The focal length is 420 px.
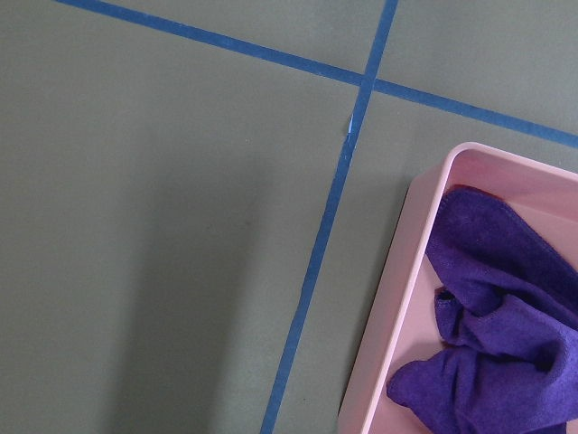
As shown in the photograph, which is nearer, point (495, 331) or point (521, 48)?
point (495, 331)

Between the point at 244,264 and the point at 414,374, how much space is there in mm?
162

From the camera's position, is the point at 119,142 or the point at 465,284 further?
the point at 119,142

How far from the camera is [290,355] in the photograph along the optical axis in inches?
13.84

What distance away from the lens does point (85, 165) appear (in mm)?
348

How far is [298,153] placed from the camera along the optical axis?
1.138 ft

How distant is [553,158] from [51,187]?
418mm

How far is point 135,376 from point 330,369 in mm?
166

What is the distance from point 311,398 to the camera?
0.352 metres

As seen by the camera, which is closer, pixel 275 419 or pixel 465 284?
pixel 465 284

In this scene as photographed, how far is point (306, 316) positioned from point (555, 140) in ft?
0.832

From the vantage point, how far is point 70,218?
0.350m

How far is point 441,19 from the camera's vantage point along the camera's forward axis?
343 millimetres

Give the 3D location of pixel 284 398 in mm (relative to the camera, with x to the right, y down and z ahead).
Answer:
(-4, 154, 352)

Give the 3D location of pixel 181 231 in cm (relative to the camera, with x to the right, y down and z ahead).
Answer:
(-9.1, 1.3, 35.0)

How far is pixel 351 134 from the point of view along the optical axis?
346mm

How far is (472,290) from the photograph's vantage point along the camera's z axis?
32.0 cm

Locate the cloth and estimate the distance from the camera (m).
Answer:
[506, 306], 0.296 m
